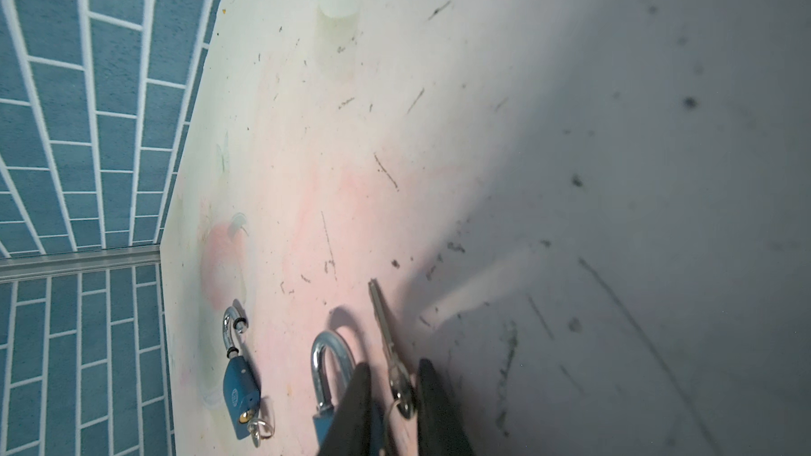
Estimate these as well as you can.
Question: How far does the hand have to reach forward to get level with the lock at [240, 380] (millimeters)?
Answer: 75 mm or so.

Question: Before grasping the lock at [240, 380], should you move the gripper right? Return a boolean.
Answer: false

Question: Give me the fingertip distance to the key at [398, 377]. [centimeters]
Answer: My estimate: 1.1 cm.

